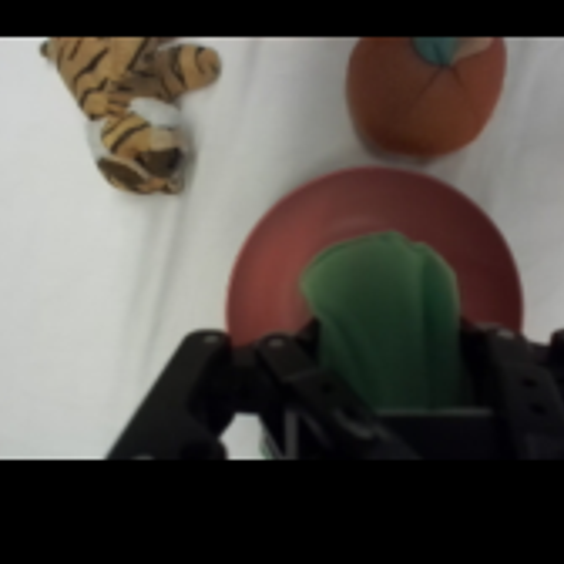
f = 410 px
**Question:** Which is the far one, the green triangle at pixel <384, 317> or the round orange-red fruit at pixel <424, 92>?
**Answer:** The round orange-red fruit.

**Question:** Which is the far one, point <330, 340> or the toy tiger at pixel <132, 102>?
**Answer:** The toy tiger at pixel <132, 102>.

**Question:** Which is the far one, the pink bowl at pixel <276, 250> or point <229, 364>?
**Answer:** The pink bowl at pixel <276, 250>.

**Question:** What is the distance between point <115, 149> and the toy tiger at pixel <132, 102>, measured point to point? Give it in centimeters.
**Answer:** About 3.1 cm.

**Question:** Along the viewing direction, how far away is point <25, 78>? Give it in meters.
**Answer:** About 0.304 m.

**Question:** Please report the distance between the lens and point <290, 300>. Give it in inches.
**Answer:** About 11.7 in.

